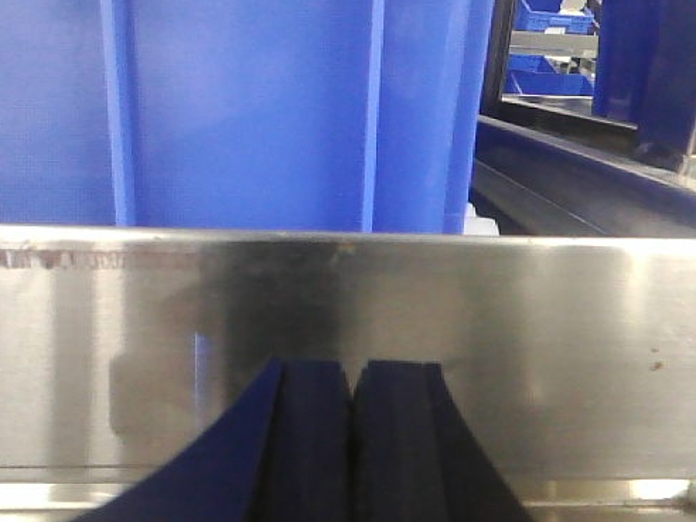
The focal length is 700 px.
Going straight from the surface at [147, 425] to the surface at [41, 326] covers 3.8cm.
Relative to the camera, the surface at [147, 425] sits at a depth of 18.9cm.
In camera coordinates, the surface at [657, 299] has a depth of 19.4cm.
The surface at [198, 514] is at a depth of 6.9cm.
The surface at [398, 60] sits 19.8cm from the camera.
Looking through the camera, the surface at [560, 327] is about 19.1cm away.
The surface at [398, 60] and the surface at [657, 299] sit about 9.7cm from each other.
